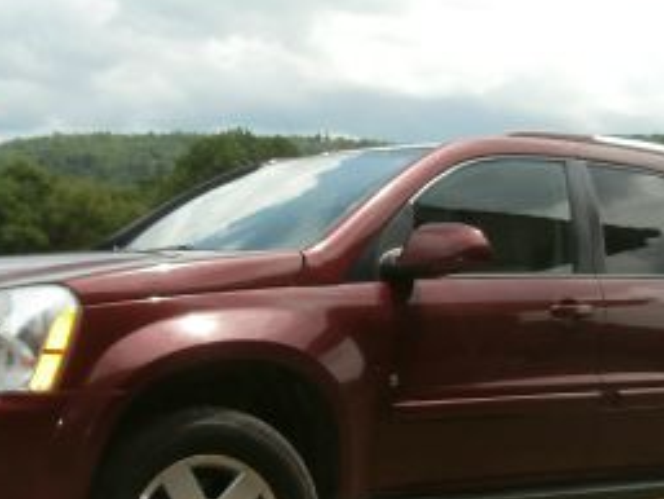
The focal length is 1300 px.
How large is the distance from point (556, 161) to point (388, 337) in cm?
123

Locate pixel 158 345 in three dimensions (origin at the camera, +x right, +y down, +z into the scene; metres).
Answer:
(-0.51, 0.28, 3.78)

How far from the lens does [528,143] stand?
5.02 metres

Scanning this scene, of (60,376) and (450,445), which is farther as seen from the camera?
(450,445)

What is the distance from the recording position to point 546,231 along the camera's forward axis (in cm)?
495

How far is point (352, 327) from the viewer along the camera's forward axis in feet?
13.8

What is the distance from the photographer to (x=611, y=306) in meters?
5.00

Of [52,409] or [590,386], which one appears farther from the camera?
[590,386]

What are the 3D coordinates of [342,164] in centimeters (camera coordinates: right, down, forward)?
(4, -32, 495)

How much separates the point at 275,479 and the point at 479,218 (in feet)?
4.47

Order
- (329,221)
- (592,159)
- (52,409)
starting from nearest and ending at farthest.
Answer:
1. (52,409)
2. (329,221)
3. (592,159)

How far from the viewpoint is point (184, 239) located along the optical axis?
15.9 ft

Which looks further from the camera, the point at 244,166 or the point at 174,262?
the point at 244,166

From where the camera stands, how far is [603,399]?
4.94 m

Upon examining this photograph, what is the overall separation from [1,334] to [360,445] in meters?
1.24

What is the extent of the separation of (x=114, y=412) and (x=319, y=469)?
2.69ft

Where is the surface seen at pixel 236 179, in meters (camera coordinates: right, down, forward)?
(-0.40, -0.29, 5.42)

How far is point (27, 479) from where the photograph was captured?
3.57 meters

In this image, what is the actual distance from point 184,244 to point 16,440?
52.9 inches

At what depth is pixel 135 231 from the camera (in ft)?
17.5

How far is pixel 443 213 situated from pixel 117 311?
4.52 ft

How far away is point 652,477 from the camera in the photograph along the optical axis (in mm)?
5211

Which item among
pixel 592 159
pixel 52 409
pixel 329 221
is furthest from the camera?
pixel 592 159
